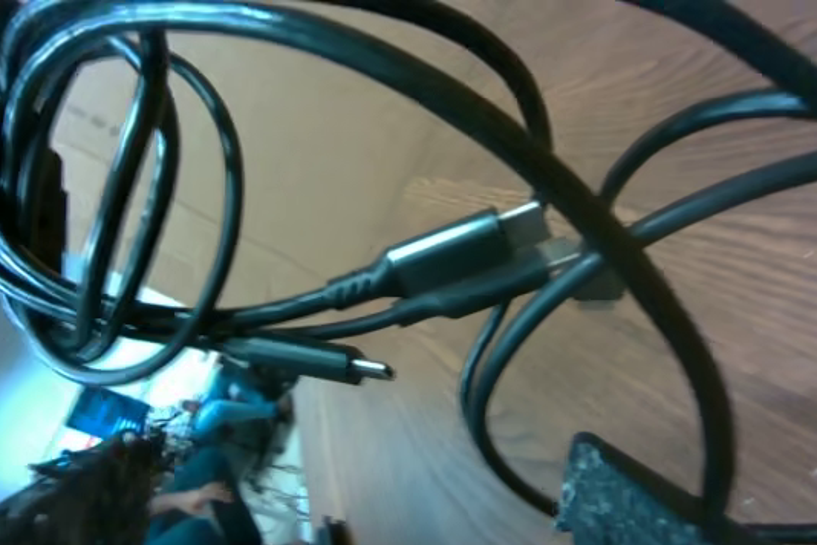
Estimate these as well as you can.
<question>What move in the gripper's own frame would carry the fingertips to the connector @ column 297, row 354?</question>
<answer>left 0.013 metres; up 0.016 metres; forward 0.011 metres</answer>
